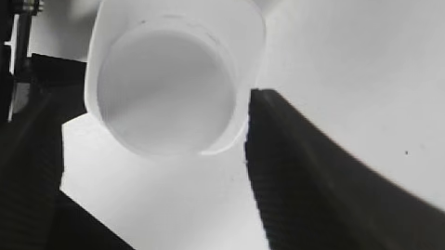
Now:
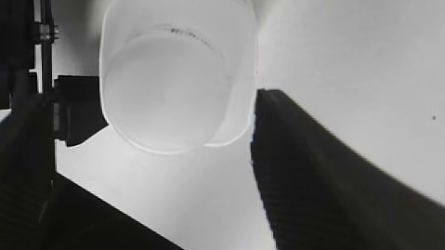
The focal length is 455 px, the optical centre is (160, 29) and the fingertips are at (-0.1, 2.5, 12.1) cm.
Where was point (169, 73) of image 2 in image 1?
[170, 73]
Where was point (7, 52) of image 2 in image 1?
out of view
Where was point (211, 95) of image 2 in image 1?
[214, 102]
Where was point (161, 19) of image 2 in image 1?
[166, 10]
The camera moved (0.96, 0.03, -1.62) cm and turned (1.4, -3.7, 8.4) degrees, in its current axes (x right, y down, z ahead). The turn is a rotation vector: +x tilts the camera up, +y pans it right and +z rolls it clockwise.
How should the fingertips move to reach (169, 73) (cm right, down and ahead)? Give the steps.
In image 1: (170, 73)
Lens distortion: small
Without the rotation = (170, 73) rotated by (-1.4, 3.7, -8.4) degrees = (207, 80)
Shift in x = 207 - 169 = 38 px
Pixels from centre = 207 - 160 = 47 px
Depth = (focal length · move right - pixels from centre · move ahead) / shift = (455 · 0.96 - 47 · (-1.62)) / 38 = (436.8 - (-76.14)) / 38 = 512.94 / 38 = 13.5 cm
Right of the camera = (x - centre x) · depth / focal length = (169 - 160) · 13.5 / 455 = 0.3 cm
Down from the camera = (y - centre y) · depth / focal length = (73 - 29) · 13.5 / 455 = 1.3 cm
Offset = (right, down, depth) - fingertips = (0.3, 1.3, 13.5) - (-0.1, 2.5, 12.1) = (0.4, -1.2, 1.4) cm
Between the fingers? no
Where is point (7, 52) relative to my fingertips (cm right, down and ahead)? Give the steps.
In image 1: out of view, so can't triangulate
Estimated depth ≈ 18.1 cm
Right of the camera = (x - centre x) · depth / focal length = (7 - 160) · 18.1 / 455 = -6.1 cm
Down from the camera = (y - centre y) · depth / focal length = (52 - 29) · 18.1 / 455 = 0.9 cm
Offset = (right, down, depth) - fingertips = (-6.1, 0.9, 18.1) - (-0.1, 2.5, 12.1) = (-6.0, -1.6, 6.0) cm
Between the fingers? no
